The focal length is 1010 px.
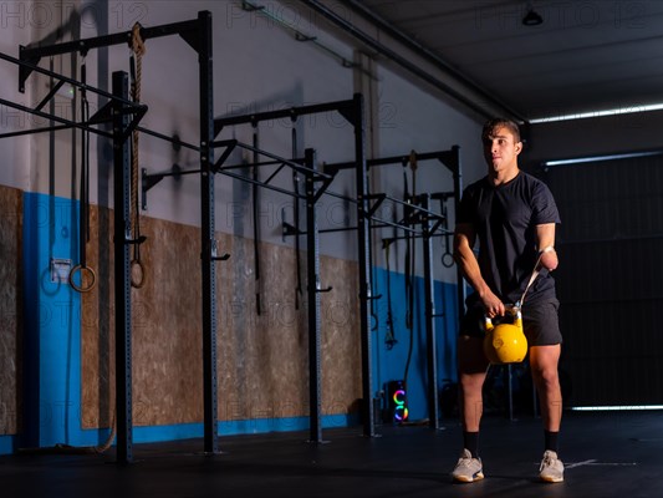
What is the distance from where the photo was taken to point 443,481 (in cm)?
393

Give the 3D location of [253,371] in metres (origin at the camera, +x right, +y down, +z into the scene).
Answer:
(-0.66, 1.04, 8.56)

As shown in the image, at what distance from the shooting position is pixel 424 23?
11109 millimetres

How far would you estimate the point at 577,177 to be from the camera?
1490cm

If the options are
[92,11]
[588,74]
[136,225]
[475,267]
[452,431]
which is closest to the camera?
[475,267]

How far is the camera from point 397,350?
11434 mm

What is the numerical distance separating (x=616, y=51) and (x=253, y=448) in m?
8.08

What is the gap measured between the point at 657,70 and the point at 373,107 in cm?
421

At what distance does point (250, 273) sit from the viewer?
28.3ft

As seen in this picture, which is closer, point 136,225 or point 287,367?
point 136,225

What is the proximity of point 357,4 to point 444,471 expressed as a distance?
22.4 feet

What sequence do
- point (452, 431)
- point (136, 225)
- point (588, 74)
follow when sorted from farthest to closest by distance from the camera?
1. point (588, 74)
2. point (452, 431)
3. point (136, 225)

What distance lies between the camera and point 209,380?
219 inches

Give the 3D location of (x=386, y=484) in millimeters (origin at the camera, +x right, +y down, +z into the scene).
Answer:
(207, 892, 3821)

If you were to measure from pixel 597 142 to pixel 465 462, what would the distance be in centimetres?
1161

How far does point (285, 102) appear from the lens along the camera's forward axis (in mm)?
9360

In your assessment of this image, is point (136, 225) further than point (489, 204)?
Yes

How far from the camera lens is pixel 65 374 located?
642cm

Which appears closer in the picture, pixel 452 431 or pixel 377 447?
pixel 377 447

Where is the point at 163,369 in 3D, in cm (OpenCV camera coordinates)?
(-123, 88, 743)

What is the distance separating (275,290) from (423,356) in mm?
3633

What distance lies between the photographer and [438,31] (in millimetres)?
11403

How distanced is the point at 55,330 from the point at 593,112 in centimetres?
1053
